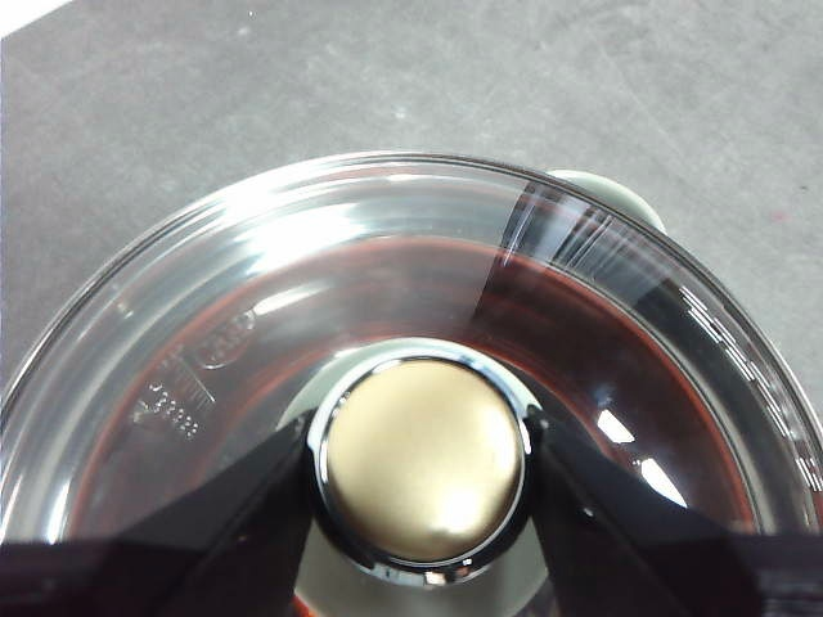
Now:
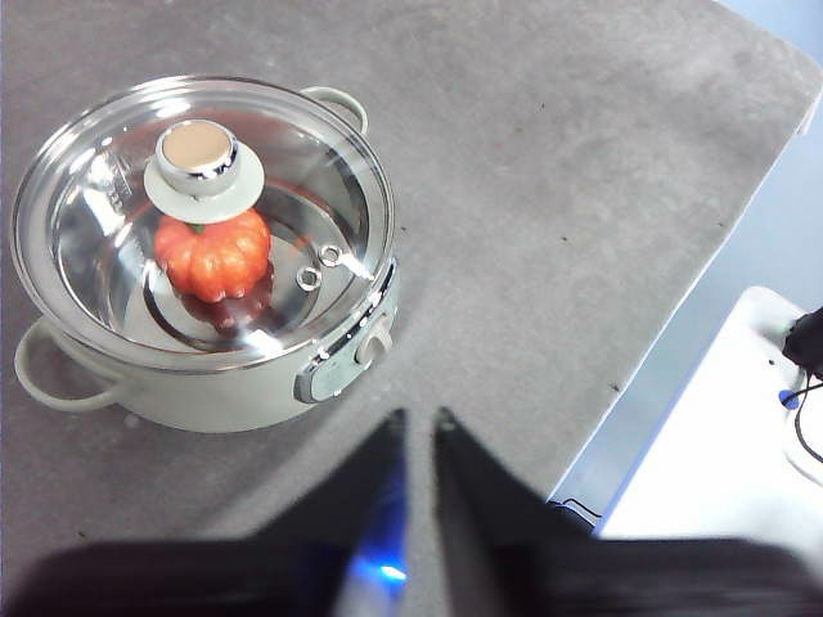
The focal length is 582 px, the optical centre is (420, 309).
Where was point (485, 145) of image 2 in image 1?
[759, 219]
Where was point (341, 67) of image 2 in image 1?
[505, 110]
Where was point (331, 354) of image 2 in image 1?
out of view
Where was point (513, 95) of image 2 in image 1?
[779, 130]
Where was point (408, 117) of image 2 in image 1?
[625, 182]
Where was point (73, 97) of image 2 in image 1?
[114, 196]
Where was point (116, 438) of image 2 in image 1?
out of view
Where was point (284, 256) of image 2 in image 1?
hidden
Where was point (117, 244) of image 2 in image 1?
hidden
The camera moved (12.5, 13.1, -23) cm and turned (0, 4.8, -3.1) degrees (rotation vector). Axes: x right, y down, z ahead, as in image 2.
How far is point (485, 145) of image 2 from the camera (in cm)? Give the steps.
In image 1: (759, 219)
Lens distortion: small
Without the rotation = (759, 219) rotated by (0, -4.8, 3.1) degrees = (701, 239)
Disparity in x = 701 - 485 = 216 px
Pixels from centre = 701 - 420 = 281 px
Depth = (focal length × move right - pixels from centre × move ahead) / disparity = (582 × 12.5 - 281 × (-23)) / 216 = (7275 - (-6463)) / 216 = 13738 / 216 = 63.6 cm
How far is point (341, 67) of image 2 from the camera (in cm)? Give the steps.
In image 1: (505, 110)
Lens distortion: small
Without the rotation = (505, 110) rotated by (0, -4.8, 3.1) degrees = (466, 115)
Disparity in x = 466 - 341 = 125 px
Pixels from centre = 466 - 420 = 46 px
Depth = (focal length × move right - pixels from centre × move ahead) / disparity = (582 × 12.5 - 46 × (-23)) / 125 = (7275 - (-1058)) / 125 = 8333 / 125 = 66.7 cm
